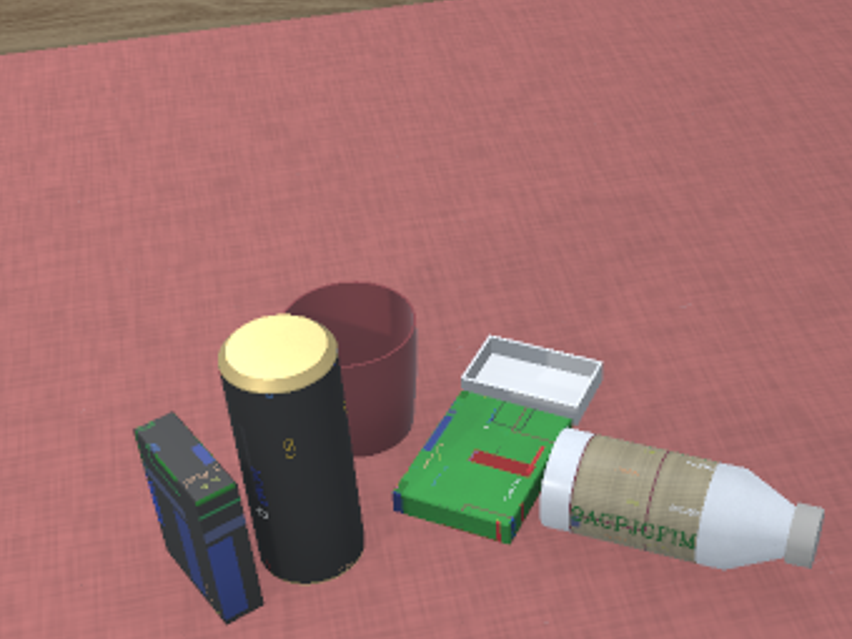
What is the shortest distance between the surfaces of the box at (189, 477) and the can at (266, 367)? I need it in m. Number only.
0.011
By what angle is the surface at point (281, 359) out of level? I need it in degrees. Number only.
0
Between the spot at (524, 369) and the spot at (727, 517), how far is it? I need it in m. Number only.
0.193
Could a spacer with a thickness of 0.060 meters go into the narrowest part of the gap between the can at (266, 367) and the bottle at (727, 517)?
Yes
